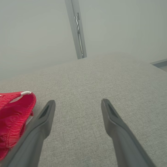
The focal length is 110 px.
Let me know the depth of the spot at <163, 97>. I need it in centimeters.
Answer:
That's 21.9 cm.
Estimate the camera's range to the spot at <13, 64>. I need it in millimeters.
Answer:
Somewhere near 665 mm.
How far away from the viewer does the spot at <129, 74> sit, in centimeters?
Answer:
Depth: 29.8 cm.
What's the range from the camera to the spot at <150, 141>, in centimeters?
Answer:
About 16.1 cm.
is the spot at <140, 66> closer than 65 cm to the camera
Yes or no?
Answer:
yes
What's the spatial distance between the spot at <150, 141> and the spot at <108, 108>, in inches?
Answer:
Looks like 4.5 in.
